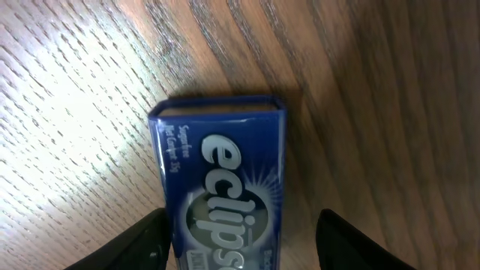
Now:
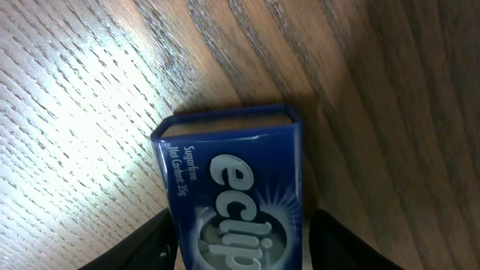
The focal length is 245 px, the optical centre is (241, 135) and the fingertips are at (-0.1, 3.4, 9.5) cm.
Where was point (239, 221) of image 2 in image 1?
[225, 199]
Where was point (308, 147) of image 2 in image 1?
[291, 135]
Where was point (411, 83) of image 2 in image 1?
[384, 83]
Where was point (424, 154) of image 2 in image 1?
[392, 149]
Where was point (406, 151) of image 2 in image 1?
[378, 145]
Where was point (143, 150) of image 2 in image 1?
[136, 131]
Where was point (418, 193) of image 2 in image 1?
[386, 183]
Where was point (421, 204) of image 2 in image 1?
[389, 194]
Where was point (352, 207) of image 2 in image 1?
[328, 194]
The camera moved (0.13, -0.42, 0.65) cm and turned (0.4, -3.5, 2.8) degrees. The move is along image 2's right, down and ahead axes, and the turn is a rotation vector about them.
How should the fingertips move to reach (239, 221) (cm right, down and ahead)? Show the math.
Same point in image 1: (225, 199)
Lens distortion: small
With the camera's turn undone = (225, 199) rotated by (-0.4, 3.5, -2.8) degrees = (243, 201)
Parallax in y = 201 - 221 = -20 px
Pixels from centre = 201 - 135 = 66 px
Depth = (focal length * move down - pixels from centre * move ahead) / parallax = (245 * (-0.42) - 66 * 0.65) / (-20) = (-102.9 - 42.9) / (-20) = -145.8 / (-20) = 7.3 cm
Right of the camera = (x - centre x) * depth / focal length = (239 - 241) * 7.3 / 245 = -0.1 cm
Down from the camera = (y - centre y) * depth / focal length = (221 - 135) * 7.3 / 245 = 2.6 cm
Offset = (right, down, depth) - fingertips = (-0.1, 2.6, 7.3) - (-0.1, 3.4, 9.5) = (0.0, -0.8, -2.2) cm
Between the fingers? maybe
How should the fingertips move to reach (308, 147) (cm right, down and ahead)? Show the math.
Same point in image 1: (291, 135)
Lens distortion: small
With the camera's turn undone = (291, 135) rotated by (-0.4, 3.5, -2.8) degrees = (307, 134)
Parallax in y = 134 - 147 = -13 px
Pixels from centre = 134 - 135 = -1 px
Depth = (focal length * move down - pixels from centre * move ahead) / parallax = (245 * (-0.42) - (-1) * 0.65) / (-13) = (-102.9 - (-0.65)) / (-13) = -102.25 / (-13) = 7.9 cm
Right of the camera = (x - centre x) * depth / focal length = (308 - 241) * 7.9 / 245 = 2.2 cm
Down from the camera = (y - centre y) * depth / focal length = (147 - 135) * 7.9 / 245 = 0.4 cm
Offset = (right, down, depth) - fingertips = (2.2, 0.4, 7.9) - (-0.1, 3.4, 9.5) = (2.3, -3.0, -1.6) cm
Between the fingers? no
